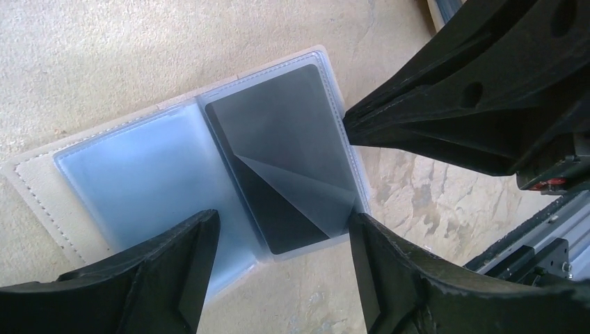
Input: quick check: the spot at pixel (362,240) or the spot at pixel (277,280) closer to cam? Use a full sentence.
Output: Of the spot at pixel (362,240) and the spot at pixel (277,280), the shallower in depth is the spot at pixel (362,240).
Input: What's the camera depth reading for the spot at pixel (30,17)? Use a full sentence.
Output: Seen from the camera, the spot at pixel (30,17) lies at a depth of 114 mm.
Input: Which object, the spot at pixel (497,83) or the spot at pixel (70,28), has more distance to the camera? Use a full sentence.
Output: From the camera's viewpoint, the farther of the spot at pixel (497,83) and the spot at pixel (70,28) is the spot at pixel (70,28).
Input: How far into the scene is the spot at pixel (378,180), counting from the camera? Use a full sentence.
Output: The distance between the lens and the spot at pixel (378,180) is 217 mm.
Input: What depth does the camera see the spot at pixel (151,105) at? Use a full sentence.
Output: The distance from the camera to the spot at pixel (151,105) comes out to 138 mm.
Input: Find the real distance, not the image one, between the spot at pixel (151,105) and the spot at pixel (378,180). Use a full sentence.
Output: The spot at pixel (378,180) lies at a distance from the spot at pixel (151,105) of about 154 mm.
